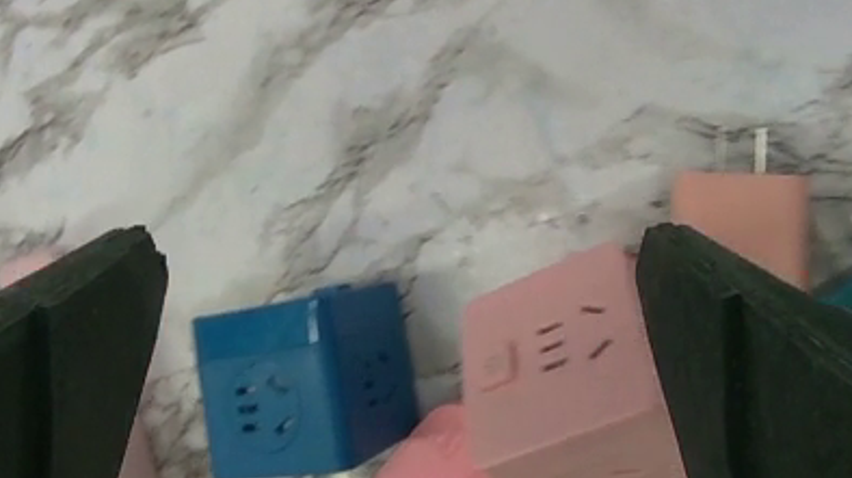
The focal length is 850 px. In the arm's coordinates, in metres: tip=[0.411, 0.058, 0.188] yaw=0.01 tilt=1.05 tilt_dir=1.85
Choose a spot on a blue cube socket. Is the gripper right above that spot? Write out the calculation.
Blue cube socket: at (305, 379)
Spot straight below the gripper: (590, 242)
Error right in the image ≈ -0.094 m
Error up in the image ≈ -0.045 m
Image right, in the arm's axes = (cos(yaw), sin(yaw)) = (cos(0.01), sin(0.01)) = (1.000, 0.010)
Image up, in the arm's axes = (-sin(yaw), cos(yaw)) = (-0.010, 1.000)
Move = error right × image right + error up × image up = -0.094 × (1.000, 0.010) + (-0.045) × (-0.010, 1.000) = (-0.094, -0.046) m
Target = tip + move = (0.411, 0.058) + (-0.094, -0.046) = (0.317, 0.012) m
Distance to move = √((-0.094)² + (-0.046)²) = 0.105 m
Lined up (within 0.02 m)? 0.105 ≥ 0.02, so no
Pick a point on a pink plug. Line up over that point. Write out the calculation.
Pink plug: at (569, 425)
Spot straight below the gripper: (590, 242)
Error right in the image ≈ 0.002 m
Error up in the image ≈ -0.048 m
Image right, in the arm's axes = (cos(yaw), sin(yaw)) = (cos(0.01), sin(0.01)) = (1.000, 0.010)
Image up, in the arm's axes = (-sin(yaw), cos(yaw)) = (-0.010, 1.000)
Move = error right × image right + error up × image up = 0.002 × (1.000, 0.010) + (-0.048) × (-0.010, 1.000) = (0.002, -0.048) m
Target = tip + move = (0.411, 0.058) + (0.002, -0.048) = (0.413, 0.010) m
Distance to move = √(0.002² + (-0.048)²) = 0.048 m
Lined up to begin with (within 0.02 m)? 0.048 ≥ 0.02, so no
